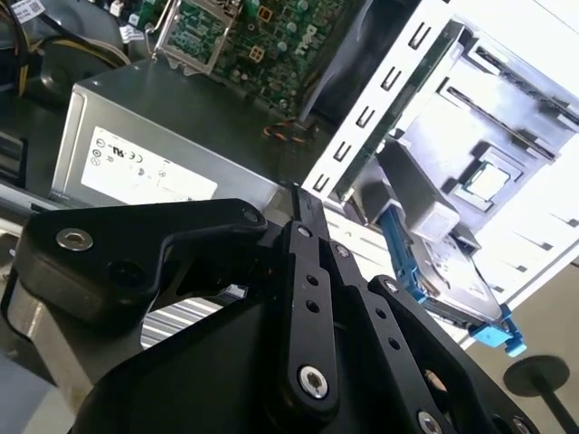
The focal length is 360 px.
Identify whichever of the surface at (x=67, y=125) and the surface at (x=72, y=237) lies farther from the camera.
the surface at (x=67, y=125)
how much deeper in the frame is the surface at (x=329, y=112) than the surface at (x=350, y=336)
11 centimeters
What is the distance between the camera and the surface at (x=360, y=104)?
18 centimeters
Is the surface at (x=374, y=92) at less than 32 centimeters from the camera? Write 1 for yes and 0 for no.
1
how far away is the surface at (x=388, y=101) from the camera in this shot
18 centimeters
